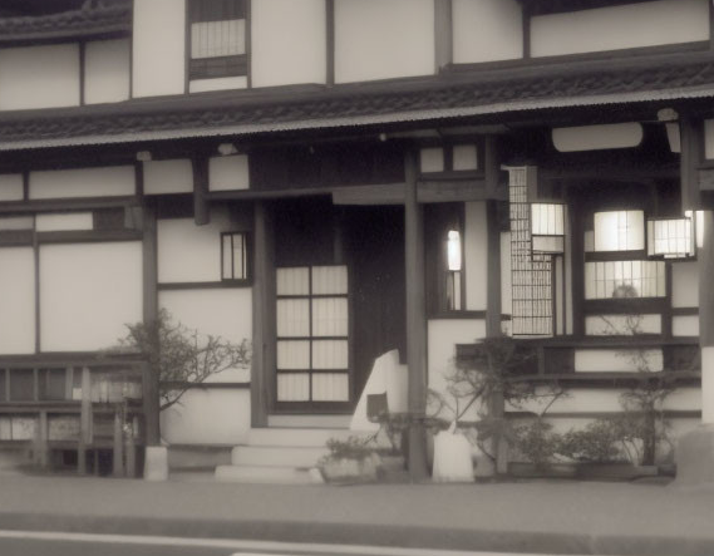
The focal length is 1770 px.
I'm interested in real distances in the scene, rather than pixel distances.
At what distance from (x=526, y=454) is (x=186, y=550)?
19.7 feet

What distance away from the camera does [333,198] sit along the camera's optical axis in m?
21.1

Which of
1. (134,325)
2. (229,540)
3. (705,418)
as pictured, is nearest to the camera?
(229,540)

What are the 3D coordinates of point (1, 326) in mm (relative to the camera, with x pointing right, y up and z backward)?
(-4683, -645, -23331)

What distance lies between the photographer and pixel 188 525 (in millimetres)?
16145

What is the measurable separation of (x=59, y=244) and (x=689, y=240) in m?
8.49

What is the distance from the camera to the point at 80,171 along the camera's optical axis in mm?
22725

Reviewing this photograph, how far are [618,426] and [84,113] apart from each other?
8228mm

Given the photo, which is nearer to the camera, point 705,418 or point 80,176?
point 705,418

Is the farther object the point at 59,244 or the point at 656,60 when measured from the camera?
the point at 59,244

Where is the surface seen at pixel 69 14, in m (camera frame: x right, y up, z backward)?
(-3.77, 3.46, -23.12)

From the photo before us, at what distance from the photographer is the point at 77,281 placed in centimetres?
2282

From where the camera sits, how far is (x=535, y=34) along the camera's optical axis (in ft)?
67.3

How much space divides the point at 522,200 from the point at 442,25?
2.39m

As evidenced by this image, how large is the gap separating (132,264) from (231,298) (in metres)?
1.44

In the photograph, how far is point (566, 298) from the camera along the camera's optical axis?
2049cm

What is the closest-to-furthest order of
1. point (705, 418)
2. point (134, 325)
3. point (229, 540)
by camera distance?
point (229, 540)
point (705, 418)
point (134, 325)

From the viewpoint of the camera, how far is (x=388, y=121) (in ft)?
63.8

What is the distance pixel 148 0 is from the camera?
2238 centimetres

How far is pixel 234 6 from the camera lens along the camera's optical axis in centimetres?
2188

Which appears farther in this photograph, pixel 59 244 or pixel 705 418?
pixel 59 244

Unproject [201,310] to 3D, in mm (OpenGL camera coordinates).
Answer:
(-1953, -409, -22222)

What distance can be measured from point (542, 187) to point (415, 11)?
2.61 metres
